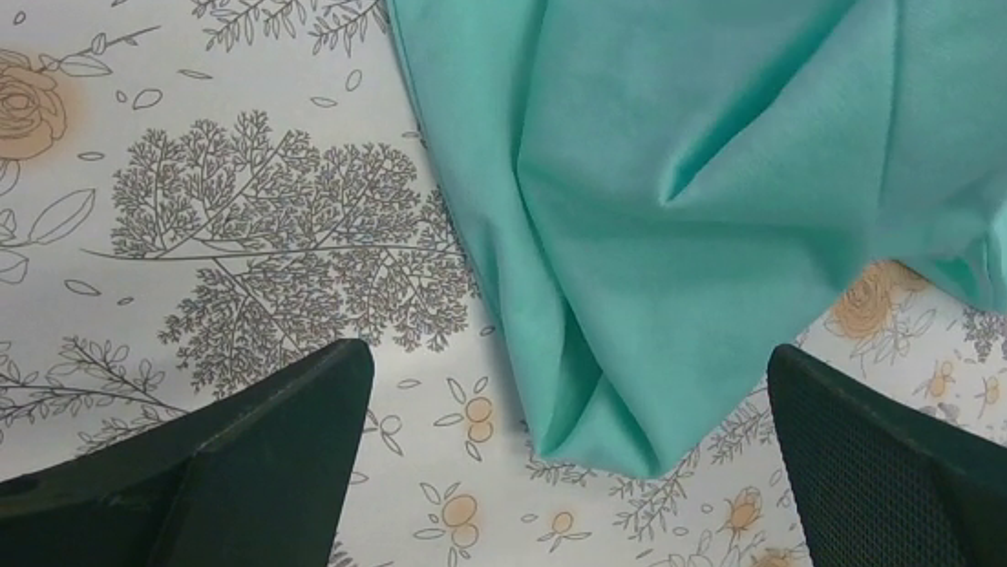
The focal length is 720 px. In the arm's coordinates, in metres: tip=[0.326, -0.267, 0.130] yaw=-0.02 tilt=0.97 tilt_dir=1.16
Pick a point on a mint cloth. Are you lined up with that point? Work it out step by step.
Mint cloth: at (720, 70)
Where the gripper would land if lowered vertically: (413, 324)
Offset right in the picture ~ 0.074 m
Offset up in the picture ~ 0.080 m
Picture right, in the arm's axes = (cos(yaw), sin(yaw)) = (cos(-0.02), sin(-0.02)) = (1.000, -0.020)
Picture up, in the arm's axes = (-sin(yaw), cos(yaw)) = (0.020, 1.000)
Move = offset right * picture right + offset up * picture up = 0.074 * (1.000, -0.020) + 0.080 * (0.020, 1.000) = (0.076, 0.079) m
New position = tip + move = (0.326, -0.267) + (0.076, 0.079) = (0.402, -0.188) m
Distance to move = sqrt(0.076**2 + 0.079**2) = 0.110 m
Lined up (within 0.02 m)? 0.110 >= 0.02, so no
